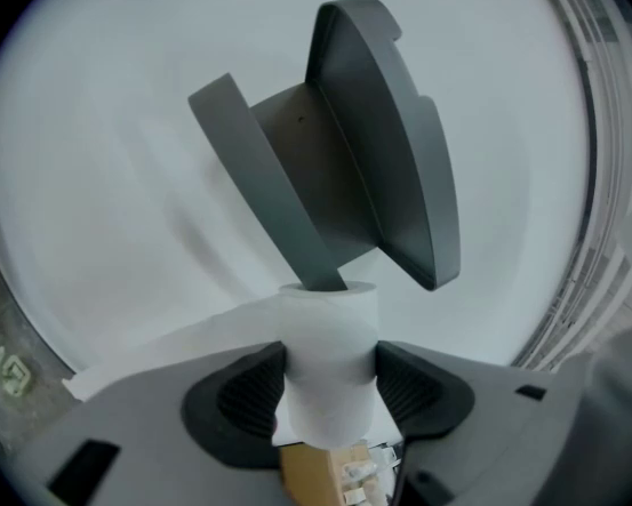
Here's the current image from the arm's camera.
For the dark grey wall holder at pixel x=364, y=165 versus the soft white toilet paper roll at pixel x=328, y=359, closer to the camera is the soft white toilet paper roll.
The dark grey wall holder at pixel x=364, y=165 lies at a distance from point x=384, y=119 of about 6.2 cm.
From the lens, point x=337, y=403 is about 7.4 cm away.
Point x=364, y=259 sits 17.6 cm from the camera.
